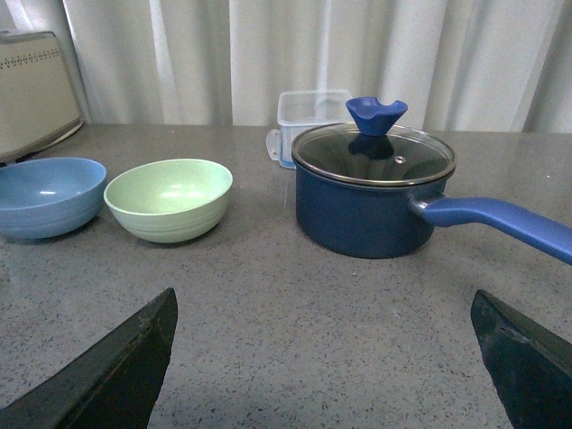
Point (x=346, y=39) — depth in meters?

0.641

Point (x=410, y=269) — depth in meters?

0.344

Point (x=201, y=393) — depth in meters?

0.235

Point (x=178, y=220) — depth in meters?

0.341

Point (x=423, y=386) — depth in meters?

0.237

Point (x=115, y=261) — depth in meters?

0.356

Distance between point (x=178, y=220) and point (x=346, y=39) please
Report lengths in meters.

0.487

